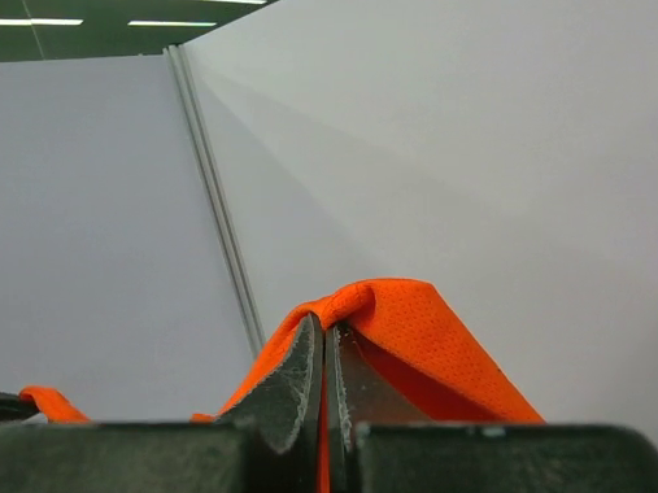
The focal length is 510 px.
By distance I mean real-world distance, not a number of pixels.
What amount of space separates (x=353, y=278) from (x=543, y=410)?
407mm

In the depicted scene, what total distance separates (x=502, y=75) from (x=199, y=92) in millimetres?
619

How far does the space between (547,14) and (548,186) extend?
228 millimetres

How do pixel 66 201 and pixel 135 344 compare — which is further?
pixel 135 344

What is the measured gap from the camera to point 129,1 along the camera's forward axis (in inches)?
109.69

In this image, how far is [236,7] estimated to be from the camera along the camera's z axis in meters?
3.16

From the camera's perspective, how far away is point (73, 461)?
32 millimetres

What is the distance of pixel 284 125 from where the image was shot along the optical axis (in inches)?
37.93

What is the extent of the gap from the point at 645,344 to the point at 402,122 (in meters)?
0.49

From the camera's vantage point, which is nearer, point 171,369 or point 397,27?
point 397,27

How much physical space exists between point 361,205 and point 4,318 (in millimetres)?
624

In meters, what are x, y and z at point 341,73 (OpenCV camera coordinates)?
(0.022, -0.292, 0.863)

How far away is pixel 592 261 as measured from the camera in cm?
72.3

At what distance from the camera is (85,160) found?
3.011ft

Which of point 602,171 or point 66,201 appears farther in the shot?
point 66,201

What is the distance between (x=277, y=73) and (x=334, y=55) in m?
0.13

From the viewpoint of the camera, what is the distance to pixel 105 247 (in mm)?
947

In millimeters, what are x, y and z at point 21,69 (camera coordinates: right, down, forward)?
(-510, -293, 844)

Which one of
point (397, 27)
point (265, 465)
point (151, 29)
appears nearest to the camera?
point (265, 465)

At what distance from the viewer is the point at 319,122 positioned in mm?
919

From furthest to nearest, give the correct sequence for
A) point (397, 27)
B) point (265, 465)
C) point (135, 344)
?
1. point (135, 344)
2. point (397, 27)
3. point (265, 465)

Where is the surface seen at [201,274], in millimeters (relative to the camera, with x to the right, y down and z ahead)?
(-278, 62, 1113)

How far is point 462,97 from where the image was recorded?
76.1 cm
